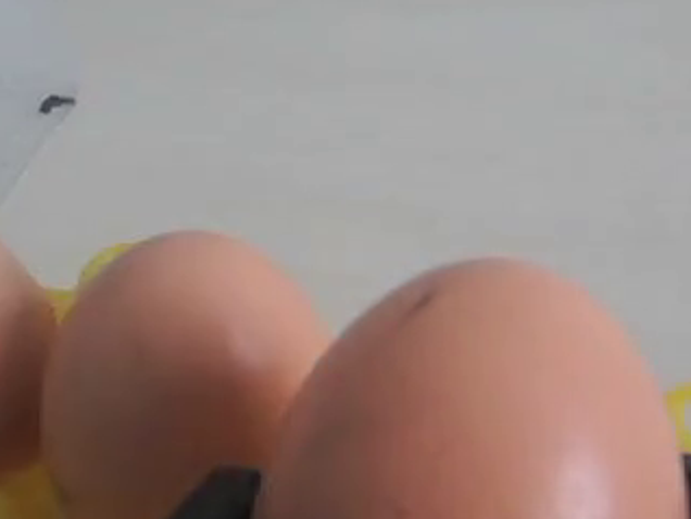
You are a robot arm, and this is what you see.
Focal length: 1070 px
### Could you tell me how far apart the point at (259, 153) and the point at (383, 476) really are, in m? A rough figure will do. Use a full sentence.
Going straight from the point at (259, 153) to the point at (383, 476) covers 0.17 m.

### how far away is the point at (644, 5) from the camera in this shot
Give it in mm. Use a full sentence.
The camera is separated from the point at (644, 5) by 270 mm.

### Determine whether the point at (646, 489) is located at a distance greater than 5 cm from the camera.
yes

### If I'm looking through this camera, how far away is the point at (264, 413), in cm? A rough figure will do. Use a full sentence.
The camera sees the point at (264, 413) at a depth of 15 cm.

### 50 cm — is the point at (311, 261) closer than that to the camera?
yes

